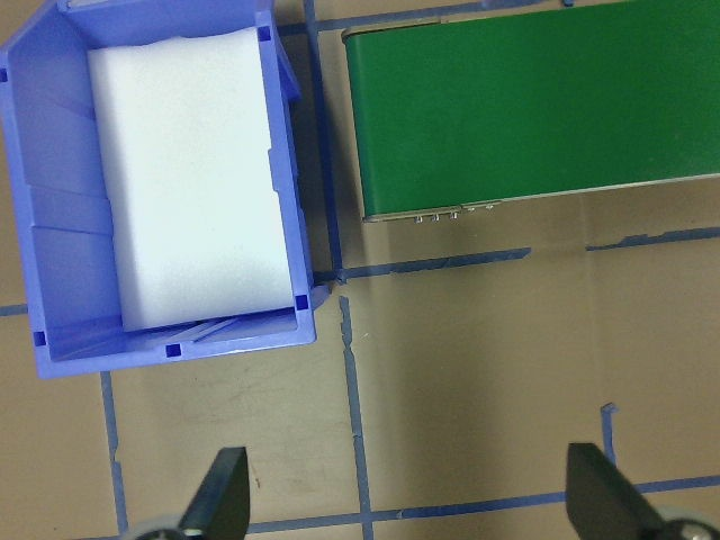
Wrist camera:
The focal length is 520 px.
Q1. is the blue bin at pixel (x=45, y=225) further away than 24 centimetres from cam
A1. Yes.

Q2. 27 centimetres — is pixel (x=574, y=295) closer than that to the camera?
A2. No.

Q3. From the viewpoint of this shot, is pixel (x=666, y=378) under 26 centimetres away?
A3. No.

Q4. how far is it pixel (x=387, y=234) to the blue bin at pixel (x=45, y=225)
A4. 28.4 centimetres.

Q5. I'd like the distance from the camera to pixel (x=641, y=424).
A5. 49.4 centimetres.

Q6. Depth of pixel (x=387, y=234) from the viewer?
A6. 49.7 centimetres.

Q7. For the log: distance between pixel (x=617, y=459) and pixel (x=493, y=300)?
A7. 19.2 centimetres.

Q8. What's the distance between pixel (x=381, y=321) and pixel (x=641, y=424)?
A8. 26.5 centimetres.

